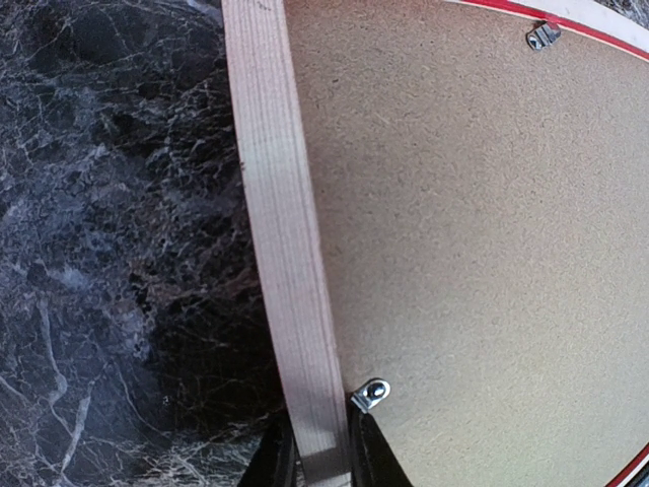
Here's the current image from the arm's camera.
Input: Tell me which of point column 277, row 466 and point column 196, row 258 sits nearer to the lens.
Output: point column 277, row 466
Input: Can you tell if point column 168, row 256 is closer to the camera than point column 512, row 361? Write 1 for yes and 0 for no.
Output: 1
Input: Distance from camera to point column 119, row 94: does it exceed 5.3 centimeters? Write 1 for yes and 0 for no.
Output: 1
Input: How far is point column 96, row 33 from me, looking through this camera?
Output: 7.7 centimeters
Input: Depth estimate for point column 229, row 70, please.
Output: 8.0 centimeters
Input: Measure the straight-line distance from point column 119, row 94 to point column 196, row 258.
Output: 5.2 centimeters
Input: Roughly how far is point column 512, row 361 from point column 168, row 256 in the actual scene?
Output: 12.9 centimeters
